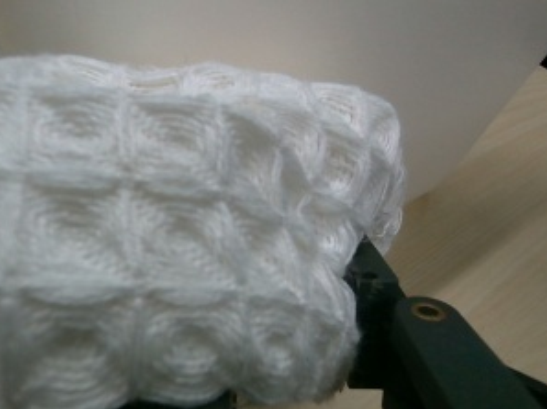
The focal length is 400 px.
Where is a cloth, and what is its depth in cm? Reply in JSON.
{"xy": [125, 239], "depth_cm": 5.4}
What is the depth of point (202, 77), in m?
0.065
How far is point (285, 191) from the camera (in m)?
0.068
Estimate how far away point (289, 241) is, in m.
0.066
